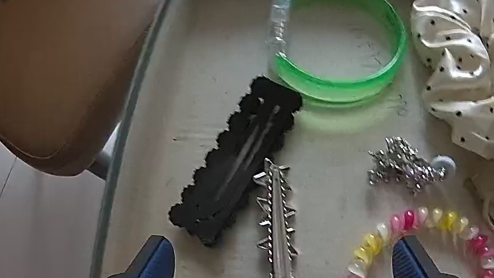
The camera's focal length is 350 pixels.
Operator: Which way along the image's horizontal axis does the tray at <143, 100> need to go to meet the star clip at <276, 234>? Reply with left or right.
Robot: Right.
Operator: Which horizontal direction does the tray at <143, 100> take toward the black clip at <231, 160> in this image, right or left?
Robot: Right.
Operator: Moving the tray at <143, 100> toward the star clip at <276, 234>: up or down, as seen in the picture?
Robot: Down.
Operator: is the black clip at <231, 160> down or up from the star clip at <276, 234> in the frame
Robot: Up.
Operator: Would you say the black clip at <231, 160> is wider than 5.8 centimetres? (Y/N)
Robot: N.
